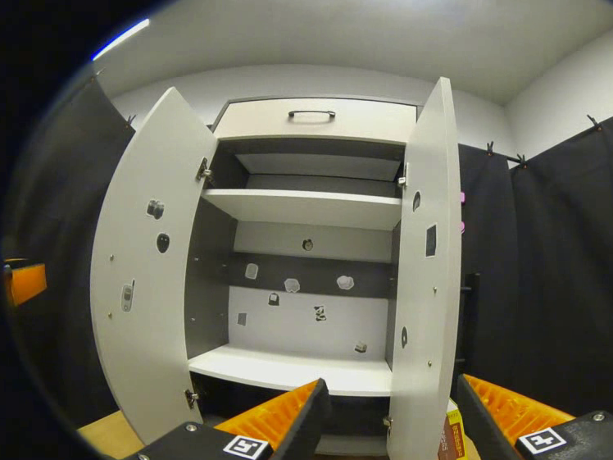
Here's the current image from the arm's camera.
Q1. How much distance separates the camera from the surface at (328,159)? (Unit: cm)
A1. About 72.6 centimeters from the camera.

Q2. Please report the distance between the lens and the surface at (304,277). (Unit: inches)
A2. Roughly 31.3 inches.

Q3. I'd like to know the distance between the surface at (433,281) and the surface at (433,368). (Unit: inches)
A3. ~4.7 inches

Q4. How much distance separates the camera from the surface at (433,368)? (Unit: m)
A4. 0.226 meters from the camera.

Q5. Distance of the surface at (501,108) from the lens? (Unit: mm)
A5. Approximately 1580 millimeters.

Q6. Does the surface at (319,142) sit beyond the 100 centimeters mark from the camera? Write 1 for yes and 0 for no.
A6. 0

